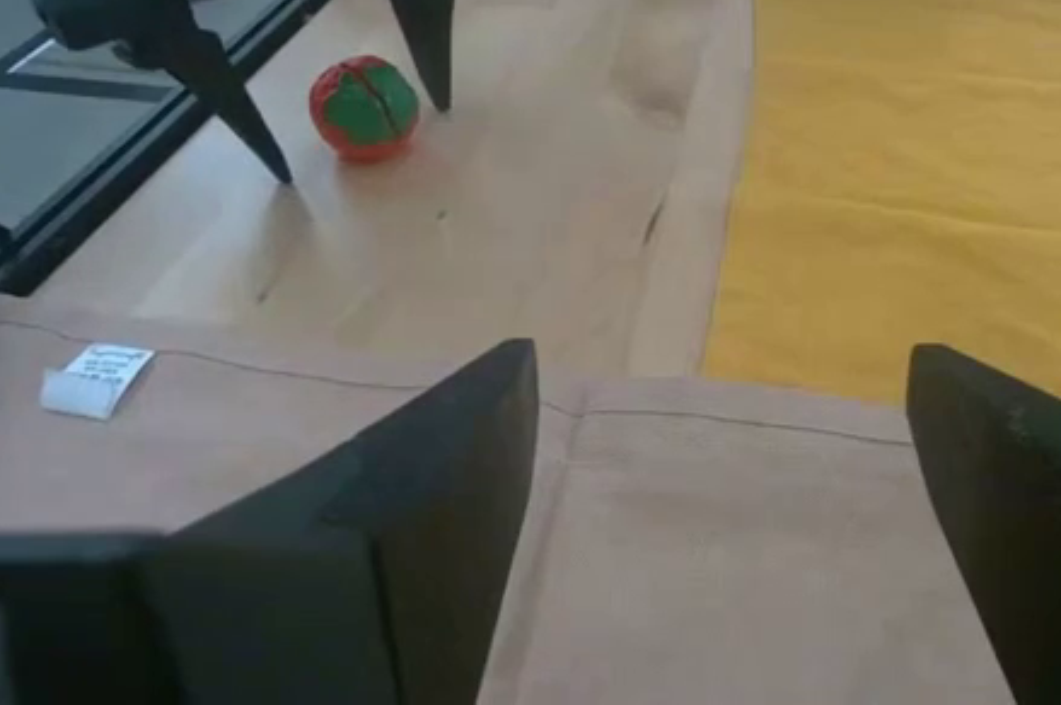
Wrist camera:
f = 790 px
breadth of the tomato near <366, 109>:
4.2 centimeters
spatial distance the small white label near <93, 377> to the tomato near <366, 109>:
14.1 centimeters
